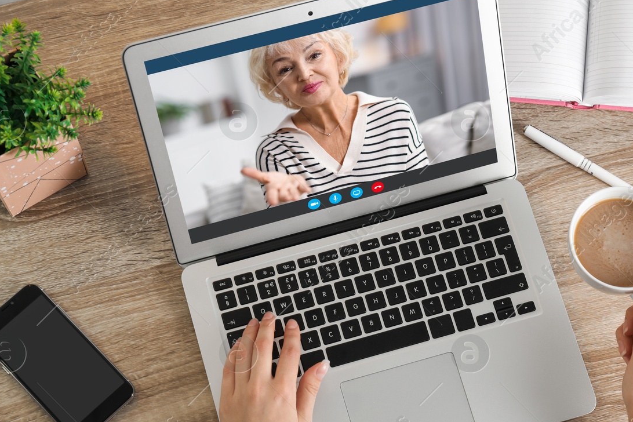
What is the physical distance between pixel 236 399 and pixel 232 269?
17 centimetres

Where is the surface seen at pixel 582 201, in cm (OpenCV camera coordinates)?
(37, -1, 74)

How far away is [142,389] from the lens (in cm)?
74

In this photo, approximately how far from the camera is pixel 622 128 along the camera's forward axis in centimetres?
78

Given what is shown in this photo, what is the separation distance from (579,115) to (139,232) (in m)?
0.66

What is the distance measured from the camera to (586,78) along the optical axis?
0.78 meters

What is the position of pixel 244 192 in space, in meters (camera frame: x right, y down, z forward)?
(-0.09, -0.02, 0.72)

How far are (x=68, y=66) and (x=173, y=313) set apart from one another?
40cm

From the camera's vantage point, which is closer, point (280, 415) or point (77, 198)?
point (280, 415)

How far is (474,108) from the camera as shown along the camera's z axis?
0.70 meters

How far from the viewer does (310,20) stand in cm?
69

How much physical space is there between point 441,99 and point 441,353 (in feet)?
1.05

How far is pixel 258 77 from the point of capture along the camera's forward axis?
693mm

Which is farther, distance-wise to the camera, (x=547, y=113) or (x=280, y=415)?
(x=547, y=113)

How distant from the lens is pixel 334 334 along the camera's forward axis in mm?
706

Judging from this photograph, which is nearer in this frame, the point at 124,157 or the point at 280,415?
the point at 280,415

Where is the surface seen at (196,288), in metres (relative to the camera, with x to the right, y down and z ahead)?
(-0.16, 0.10, 0.74)

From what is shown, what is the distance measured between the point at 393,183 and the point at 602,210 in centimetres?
27

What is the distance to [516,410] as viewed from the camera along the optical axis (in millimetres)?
668

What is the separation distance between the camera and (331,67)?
0.69 m

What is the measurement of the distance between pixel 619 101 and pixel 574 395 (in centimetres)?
41
